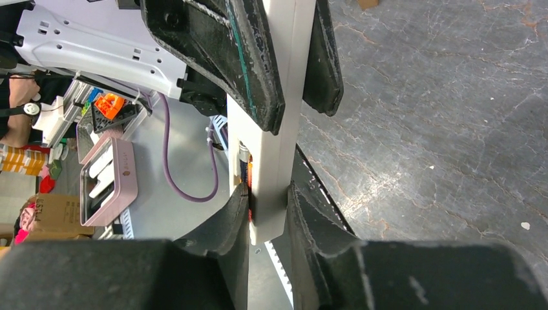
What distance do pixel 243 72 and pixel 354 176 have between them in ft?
1.039

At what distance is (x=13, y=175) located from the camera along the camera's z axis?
134.05 inches

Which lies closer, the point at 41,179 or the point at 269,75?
the point at 269,75

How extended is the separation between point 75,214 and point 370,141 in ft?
8.769

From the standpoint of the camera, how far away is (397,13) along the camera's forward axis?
0.394 metres

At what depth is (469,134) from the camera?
0.311m

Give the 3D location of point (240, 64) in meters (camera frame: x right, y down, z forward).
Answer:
(-0.011, -0.031, 0.094)

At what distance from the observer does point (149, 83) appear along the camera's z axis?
0.397 metres

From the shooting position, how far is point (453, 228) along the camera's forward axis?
0.987ft

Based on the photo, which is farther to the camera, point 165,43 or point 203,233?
point 165,43

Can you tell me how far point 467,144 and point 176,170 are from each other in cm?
53.9

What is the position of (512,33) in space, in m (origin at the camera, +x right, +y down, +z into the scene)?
(0.267, -0.136, 0.309)

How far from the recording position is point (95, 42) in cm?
36.1

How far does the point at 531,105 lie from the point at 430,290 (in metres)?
0.363

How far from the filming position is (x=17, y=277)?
3.1cm

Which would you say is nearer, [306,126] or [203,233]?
[203,233]

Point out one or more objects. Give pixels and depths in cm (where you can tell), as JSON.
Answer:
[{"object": "remote", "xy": [279, 135]}, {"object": "red-orange battery", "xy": [250, 175], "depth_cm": 12.9}]

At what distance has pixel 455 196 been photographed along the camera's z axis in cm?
30.6
